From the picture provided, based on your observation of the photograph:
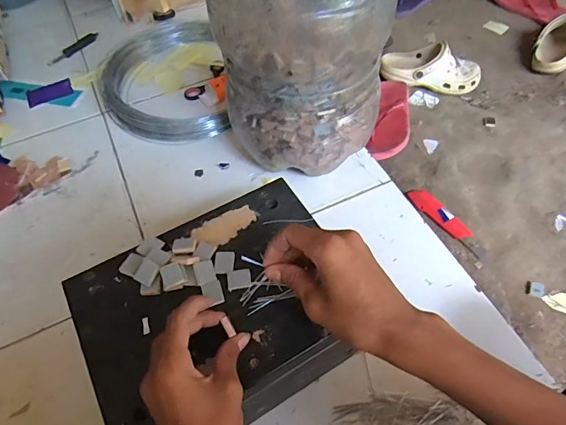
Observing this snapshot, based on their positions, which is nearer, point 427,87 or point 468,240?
point 468,240

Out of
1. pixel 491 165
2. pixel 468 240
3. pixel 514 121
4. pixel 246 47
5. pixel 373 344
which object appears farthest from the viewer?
pixel 514 121

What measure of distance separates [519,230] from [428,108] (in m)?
0.369

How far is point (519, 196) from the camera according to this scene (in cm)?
76.7

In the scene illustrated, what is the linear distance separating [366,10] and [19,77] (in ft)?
2.468

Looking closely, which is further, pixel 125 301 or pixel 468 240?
pixel 468 240

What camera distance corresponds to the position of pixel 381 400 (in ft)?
1.614

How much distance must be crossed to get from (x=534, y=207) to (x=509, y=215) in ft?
0.202

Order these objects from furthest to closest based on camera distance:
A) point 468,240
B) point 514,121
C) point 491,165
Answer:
1. point 514,121
2. point 491,165
3. point 468,240

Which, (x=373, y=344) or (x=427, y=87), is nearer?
(x=373, y=344)

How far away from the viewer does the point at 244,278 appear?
450 millimetres

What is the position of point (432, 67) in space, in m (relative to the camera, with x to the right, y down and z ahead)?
(0.338, -0.329, 0.941)

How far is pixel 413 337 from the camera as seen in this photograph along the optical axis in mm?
302

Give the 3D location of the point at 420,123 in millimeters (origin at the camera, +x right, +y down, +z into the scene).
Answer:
(295, -189, 889)

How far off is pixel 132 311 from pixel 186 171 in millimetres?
331

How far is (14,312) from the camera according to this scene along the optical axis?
1.926 feet

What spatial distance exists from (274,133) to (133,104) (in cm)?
35.3

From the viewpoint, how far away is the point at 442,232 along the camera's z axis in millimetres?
743

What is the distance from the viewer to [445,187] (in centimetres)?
77.2

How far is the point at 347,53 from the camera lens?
497 millimetres

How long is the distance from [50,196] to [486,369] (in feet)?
2.202

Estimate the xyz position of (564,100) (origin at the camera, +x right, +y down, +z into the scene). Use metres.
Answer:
(0.642, -0.256, 0.940)

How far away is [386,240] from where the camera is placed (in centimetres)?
60.6
